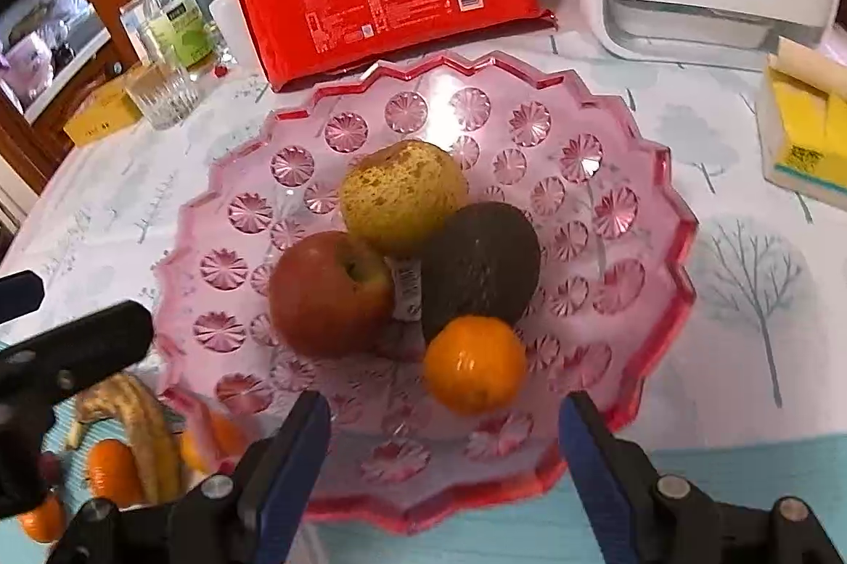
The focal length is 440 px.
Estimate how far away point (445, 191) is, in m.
0.232
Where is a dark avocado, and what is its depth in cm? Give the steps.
Pixel: (480, 265)
Edge pixels: (421, 272), (538, 272)
Size in the image = 538 - 421 = 117 px
True size ≈ 5.5 cm
Distance = focal length * true size / size in the image = 440 * 5.5 / 117 = 20.7 cm
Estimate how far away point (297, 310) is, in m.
0.198
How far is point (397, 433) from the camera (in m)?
0.185
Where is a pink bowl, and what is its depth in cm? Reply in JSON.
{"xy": [533, 138], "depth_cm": 25.7}
